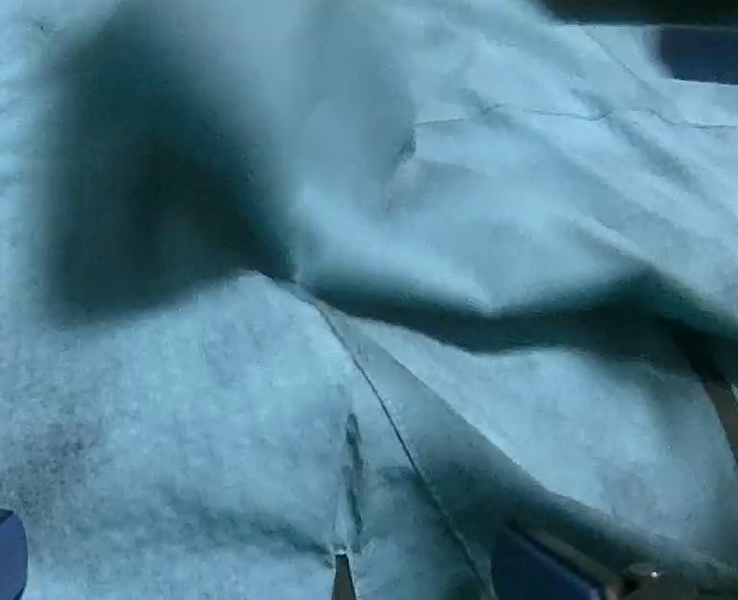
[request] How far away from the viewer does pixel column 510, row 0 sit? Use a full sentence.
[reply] The distance from the camera to pixel column 510, row 0 is 0.384 m.
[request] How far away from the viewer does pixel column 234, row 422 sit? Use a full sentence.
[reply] The distance from the camera to pixel column 234, row 422 is 0.172 m.
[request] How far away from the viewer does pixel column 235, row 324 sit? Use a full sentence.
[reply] The distance from the camera to pixel column 235, row 324 is 0.193 m.
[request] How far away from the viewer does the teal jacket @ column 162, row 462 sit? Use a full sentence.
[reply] The distance from the camera to the teal jacket @ column 162, row 462 is 0.160 m.
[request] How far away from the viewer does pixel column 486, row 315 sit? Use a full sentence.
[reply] The distance from the camera to pixel column 486, row 315 is 0.224 m.
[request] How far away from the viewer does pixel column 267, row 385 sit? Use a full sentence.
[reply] The distance from the camera to pixel column 267, row 385 is 0.181 m.
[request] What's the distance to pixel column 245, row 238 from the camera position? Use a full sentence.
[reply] Judging by eye, pixel column 245, row 238 is 0.215 m from the camera.
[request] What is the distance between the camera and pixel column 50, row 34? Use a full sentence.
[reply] The estimated depth of pixel column 50, row 34 from the camera is 0.264 m.
